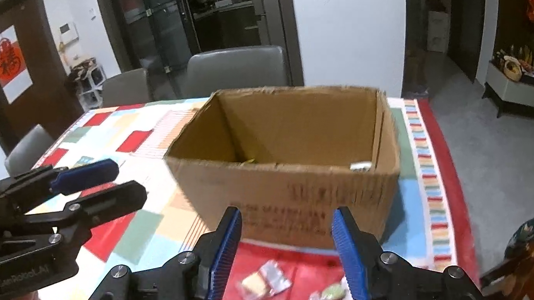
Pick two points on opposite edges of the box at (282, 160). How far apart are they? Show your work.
Actual size ~ 20.0 cm
Edge pixels: (282, 88), (282, 244)
Size in pixels = 244 - 88 = 156 px
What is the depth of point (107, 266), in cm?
27.9
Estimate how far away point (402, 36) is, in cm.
106.8
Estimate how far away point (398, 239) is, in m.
0.27
